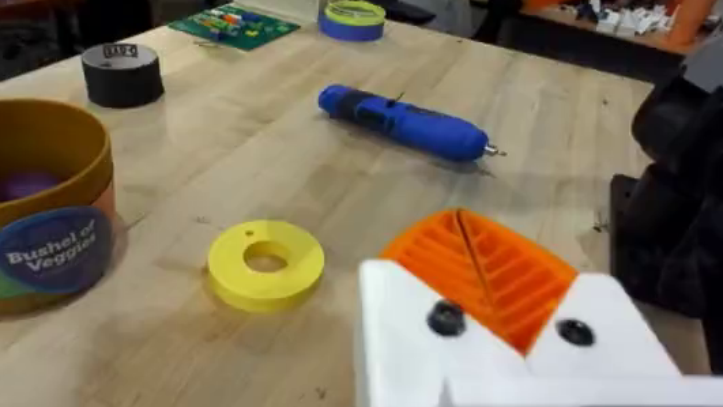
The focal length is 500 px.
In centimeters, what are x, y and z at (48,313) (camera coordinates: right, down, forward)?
(-21.5, 7.6, 33.1)

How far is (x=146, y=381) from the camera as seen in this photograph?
0.301 meters

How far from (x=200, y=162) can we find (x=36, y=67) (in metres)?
3.230

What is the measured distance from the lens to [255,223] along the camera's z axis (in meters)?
0.411

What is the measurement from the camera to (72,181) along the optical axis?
11.49 inches

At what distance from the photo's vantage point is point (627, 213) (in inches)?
18.87

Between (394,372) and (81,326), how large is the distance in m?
0.307

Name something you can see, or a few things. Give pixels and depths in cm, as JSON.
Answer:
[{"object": "black tape roll", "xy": [123, 72], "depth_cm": 55.5}, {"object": "bucket", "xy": [6, 208], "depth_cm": 26.8}]

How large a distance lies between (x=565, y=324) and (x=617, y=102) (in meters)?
0.779

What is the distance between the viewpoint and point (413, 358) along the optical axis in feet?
0.325

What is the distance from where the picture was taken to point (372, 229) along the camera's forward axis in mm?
452

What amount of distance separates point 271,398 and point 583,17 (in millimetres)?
1801

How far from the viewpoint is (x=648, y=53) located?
177.2 centimetres

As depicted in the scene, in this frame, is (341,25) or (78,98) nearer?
(78,98)

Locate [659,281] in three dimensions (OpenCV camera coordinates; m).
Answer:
(0.250, 0.065, 0.431)

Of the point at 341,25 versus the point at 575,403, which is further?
the point at 341,25

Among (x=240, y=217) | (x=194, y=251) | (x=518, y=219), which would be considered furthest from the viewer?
(x=518, y=219)

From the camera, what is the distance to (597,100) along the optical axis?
2.569 ft
